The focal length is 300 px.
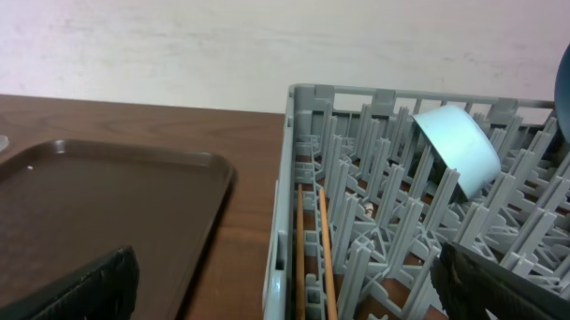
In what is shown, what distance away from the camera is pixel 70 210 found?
34.1 centimetres

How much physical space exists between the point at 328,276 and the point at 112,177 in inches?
12.08

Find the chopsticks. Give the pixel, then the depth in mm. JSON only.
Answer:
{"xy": [328, 254], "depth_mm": 286}

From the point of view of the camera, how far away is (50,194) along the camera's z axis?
0.36 metres

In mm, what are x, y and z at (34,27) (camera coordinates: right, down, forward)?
(-460, -243, 544)

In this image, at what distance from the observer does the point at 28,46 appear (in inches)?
22.11

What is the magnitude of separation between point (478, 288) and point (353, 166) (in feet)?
1.18

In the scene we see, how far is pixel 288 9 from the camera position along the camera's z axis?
20.25 inches

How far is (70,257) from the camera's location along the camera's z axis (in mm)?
285

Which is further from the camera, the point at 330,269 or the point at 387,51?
the point at 387,51

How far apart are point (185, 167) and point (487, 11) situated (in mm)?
549

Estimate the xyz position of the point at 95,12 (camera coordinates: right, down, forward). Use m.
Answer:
(-0.336, -0.261, 0.527)

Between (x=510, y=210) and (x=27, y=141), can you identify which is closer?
(x=510, y=210)

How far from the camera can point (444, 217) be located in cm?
34.8

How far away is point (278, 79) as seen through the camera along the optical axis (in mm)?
576

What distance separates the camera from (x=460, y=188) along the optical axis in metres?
0.36

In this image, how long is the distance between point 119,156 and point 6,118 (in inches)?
10.86
